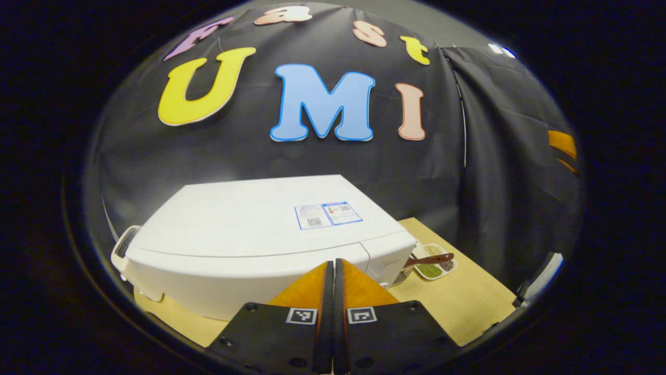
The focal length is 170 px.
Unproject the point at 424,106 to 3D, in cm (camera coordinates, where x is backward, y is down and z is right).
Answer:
(-59.7, -44.4, 42.5)

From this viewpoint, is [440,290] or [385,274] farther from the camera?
[440,290]

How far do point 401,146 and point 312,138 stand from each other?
36.5 centimetres

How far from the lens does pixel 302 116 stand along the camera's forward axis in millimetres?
480

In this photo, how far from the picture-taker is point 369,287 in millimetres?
92

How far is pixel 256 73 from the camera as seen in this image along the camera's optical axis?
350mm

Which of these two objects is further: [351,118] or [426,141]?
[426,141]

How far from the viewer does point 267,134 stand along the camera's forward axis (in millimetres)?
458

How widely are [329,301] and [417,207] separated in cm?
79.9

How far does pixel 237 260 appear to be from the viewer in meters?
0.142

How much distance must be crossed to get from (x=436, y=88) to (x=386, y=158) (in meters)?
0.563

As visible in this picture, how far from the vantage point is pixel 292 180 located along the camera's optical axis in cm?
38.3

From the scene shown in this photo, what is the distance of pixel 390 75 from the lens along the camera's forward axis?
0.502 meters

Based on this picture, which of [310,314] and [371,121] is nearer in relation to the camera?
[310,314]

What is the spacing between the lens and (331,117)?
1.667 feet

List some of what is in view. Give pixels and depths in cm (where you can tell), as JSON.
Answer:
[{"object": "wooden table", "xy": [468, 308]}, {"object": "white microwave", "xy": [250, 240], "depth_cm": 17.5}]

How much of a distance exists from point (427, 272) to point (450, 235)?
0.622m

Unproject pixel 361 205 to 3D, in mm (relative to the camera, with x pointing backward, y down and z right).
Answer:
(-277, 30, 48)
